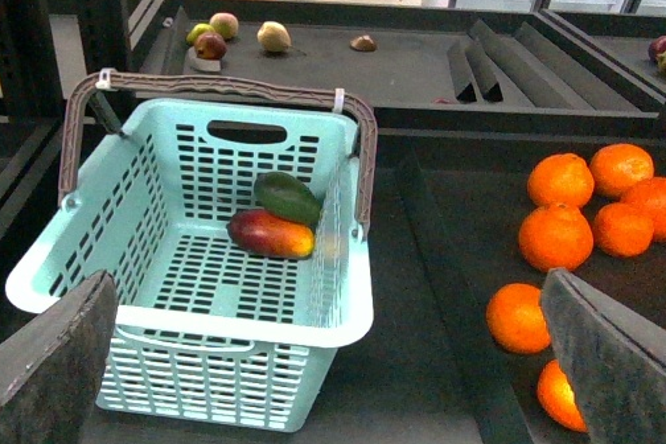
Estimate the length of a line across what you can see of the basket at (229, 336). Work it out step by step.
Physical size ≈ 32.4 cm
Opposite edges: (175, 417), (216, 78)
Size in pixels = √((216 - 175)² + (417 - 78)²) = 341 px
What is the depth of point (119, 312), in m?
0.390
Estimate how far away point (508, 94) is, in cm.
129.3
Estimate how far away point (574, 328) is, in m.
0.090
